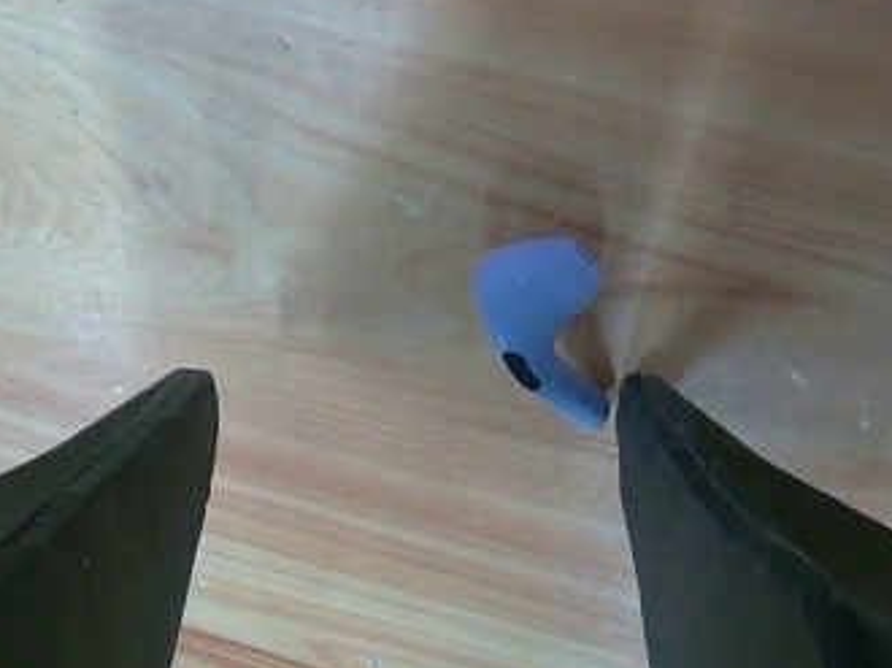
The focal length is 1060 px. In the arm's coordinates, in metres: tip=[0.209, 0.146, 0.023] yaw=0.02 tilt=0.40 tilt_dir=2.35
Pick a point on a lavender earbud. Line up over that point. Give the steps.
Lavender earbud: at (536, 285)
Going straight down, the gripper lands at: (438, 352)
Offset right in the picture ~ 0.015 m
Offset up in the picture ~ 0.020 m
Picture right, in the arm's axes = (cos(yaw), sin(yaw)) = (cos(0.02), sin(0.02)) = (1.000, 0.020)
Picture up, in the arm's axes = (-sin(yaw), cos(yaw)) = (-0.020, 1.000)
Move = offset right * picture right + offset up * picture up = 0.015 * (1.000, 0.020) + 0.020 * (-0.020, 1.000) = (0.015, 0.020) m
Goal = tip + move = (0.209, 0.146) + (0.015, 0.020) = (0.224, 0.166) m
Length of the move = sqrt(0.015**2 + 0.020**2) = 0.025 m
Lined up before the move (within 0.02 m)? 0.025 >= 0.02, so no
